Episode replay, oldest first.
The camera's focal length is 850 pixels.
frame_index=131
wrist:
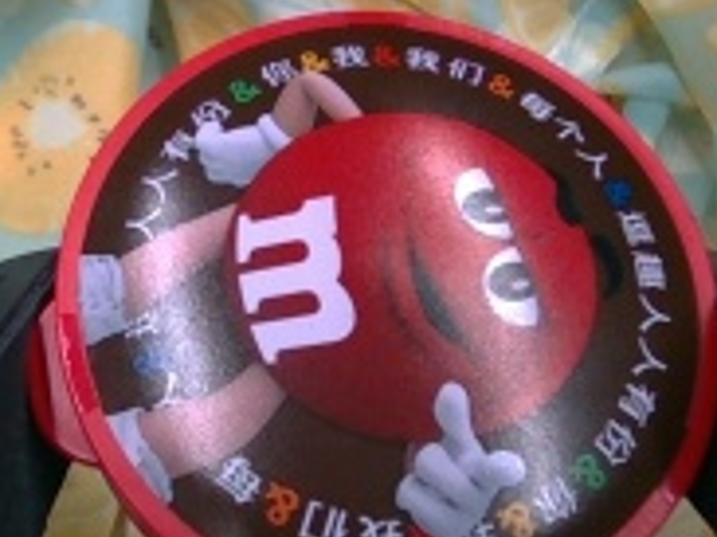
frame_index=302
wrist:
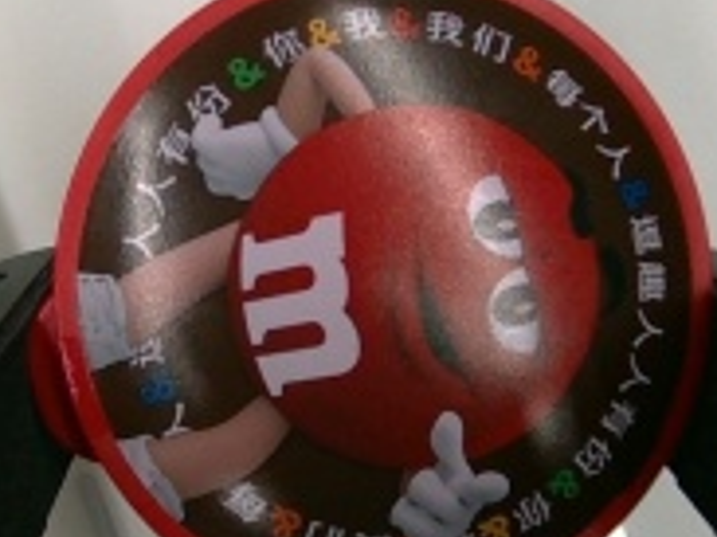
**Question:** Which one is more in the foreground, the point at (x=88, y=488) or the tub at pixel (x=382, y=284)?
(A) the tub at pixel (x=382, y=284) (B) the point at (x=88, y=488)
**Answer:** (A) the tub at pixel (x=382, y=284)

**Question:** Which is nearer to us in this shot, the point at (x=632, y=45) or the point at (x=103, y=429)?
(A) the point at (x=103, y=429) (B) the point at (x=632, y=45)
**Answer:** (A) the point at (x=103, y=429)

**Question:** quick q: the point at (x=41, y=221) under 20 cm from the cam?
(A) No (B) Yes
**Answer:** (B) Yes

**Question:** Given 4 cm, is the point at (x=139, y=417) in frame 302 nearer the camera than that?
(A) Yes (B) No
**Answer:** (B) No

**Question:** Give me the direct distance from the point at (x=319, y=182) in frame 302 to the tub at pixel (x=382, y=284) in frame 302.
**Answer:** 1.1 cm

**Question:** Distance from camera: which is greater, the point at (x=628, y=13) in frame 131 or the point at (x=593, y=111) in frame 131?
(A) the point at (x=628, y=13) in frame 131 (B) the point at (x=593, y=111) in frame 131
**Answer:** (A) the point at (x=628, y=13) in frame 131

